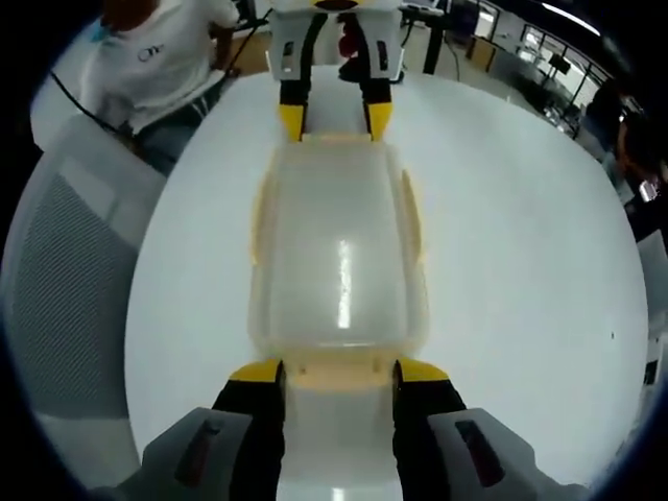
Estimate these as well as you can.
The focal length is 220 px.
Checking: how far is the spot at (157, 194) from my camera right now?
about 7.0 inches
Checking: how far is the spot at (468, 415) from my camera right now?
about 2.0 inches
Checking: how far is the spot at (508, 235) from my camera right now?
about 6.2 inches
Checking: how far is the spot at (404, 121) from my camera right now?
about 8.3 inches
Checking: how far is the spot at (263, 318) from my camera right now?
about 5.0 inches
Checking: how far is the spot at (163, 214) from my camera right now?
about 6.5 inches
